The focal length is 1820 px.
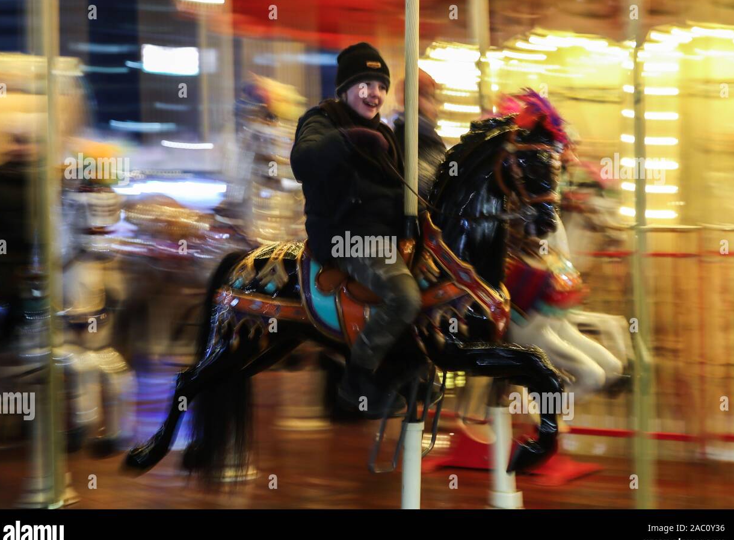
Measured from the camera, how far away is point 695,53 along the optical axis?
12360 mm

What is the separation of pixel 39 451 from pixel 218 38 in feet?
26.7

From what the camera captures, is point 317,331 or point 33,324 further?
point 33,324

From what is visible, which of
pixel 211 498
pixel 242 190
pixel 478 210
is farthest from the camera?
pixel 242 190

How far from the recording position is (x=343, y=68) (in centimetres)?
872

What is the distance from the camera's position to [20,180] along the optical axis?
37.3 feet

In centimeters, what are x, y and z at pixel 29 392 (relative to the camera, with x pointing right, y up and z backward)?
(-197, -71, -1062)

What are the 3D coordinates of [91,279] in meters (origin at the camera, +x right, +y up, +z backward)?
(-1.80, -0.06, -11.87)

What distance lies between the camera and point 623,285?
13.1 m

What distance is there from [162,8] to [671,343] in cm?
783

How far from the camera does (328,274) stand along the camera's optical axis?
875 centimetres

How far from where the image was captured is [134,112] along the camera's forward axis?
18.5m

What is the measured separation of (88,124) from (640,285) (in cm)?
992

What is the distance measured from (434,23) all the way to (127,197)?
9.99 ft

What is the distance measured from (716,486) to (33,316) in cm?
428

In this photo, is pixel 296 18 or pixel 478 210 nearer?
pixel 478 210

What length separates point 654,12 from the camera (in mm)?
12516

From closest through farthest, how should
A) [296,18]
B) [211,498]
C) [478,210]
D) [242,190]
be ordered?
[478,210], [211,498], [242,190], [296,18]

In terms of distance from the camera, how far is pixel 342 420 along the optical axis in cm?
1320

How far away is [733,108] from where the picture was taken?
12093 mm

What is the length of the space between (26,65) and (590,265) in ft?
14.9

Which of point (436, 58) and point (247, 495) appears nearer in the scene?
point (247, 495)

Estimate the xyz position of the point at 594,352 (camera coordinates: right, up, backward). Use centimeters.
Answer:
(138, -50, -1103)
